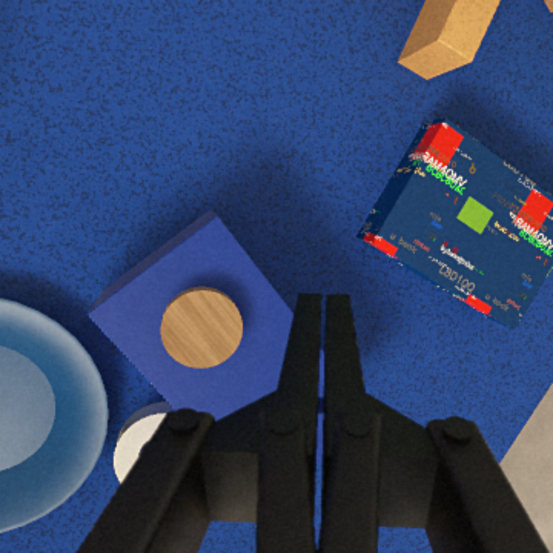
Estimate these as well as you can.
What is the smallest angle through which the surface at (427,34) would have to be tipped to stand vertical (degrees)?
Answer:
0
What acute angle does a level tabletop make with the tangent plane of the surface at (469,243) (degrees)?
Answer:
0
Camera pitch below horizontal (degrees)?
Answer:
76
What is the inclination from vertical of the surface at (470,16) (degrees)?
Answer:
90
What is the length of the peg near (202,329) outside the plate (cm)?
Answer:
1.0
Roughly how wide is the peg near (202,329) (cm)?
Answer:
4.2
